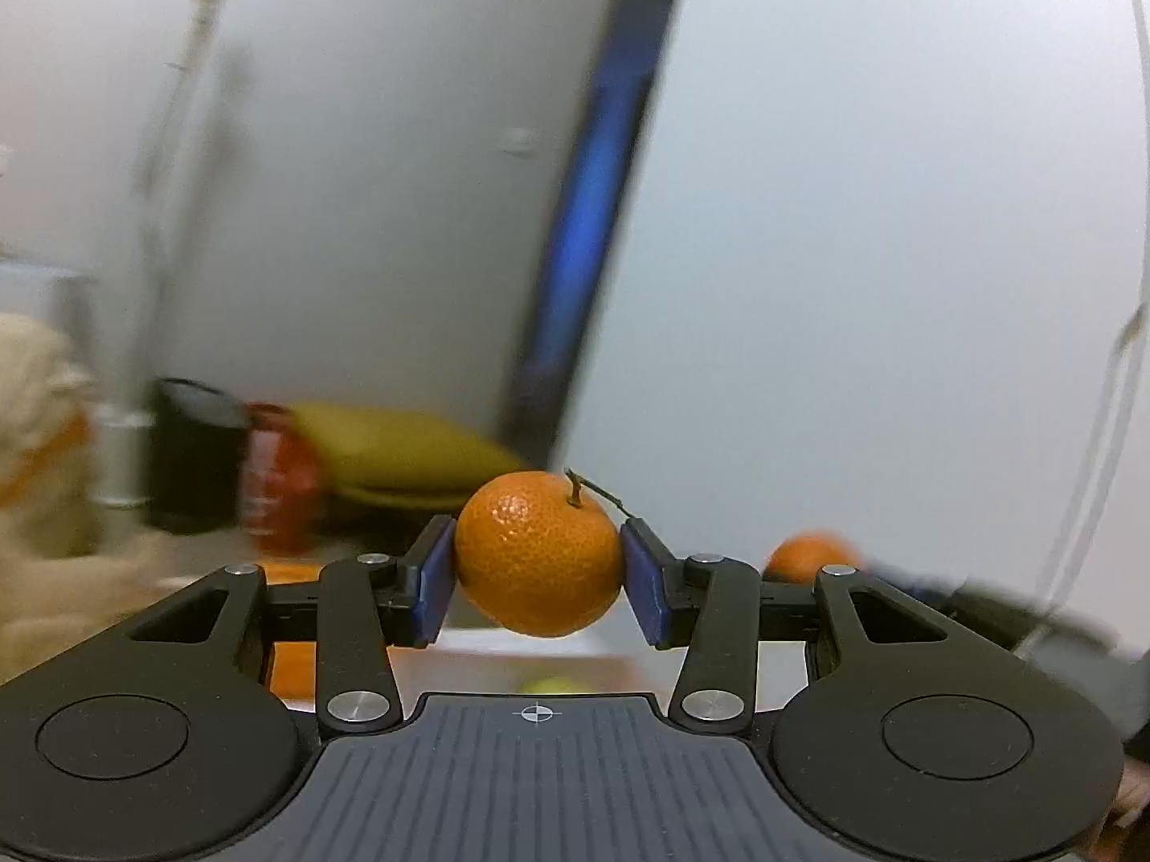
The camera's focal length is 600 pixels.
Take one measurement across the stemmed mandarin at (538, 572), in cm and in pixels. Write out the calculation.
True size ≈ 3.9 cm
Opposite edges: (538, 471), (538, 636)
Size in pixels = 636 - 471 = 165 px
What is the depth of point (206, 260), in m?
1.586
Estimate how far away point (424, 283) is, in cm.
192.3
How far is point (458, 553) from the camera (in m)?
0.133
